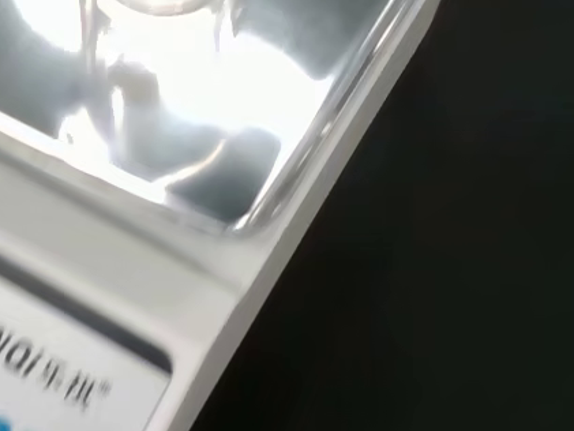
lens-to-spot at pixel (235, 373) distance: 27.4 centimeters.
the spot at pixel (177, 349) range from camera: 21.3 centimeters.
camera-to-spot at pixel (432, 381) distance: 28.0 centimeters.
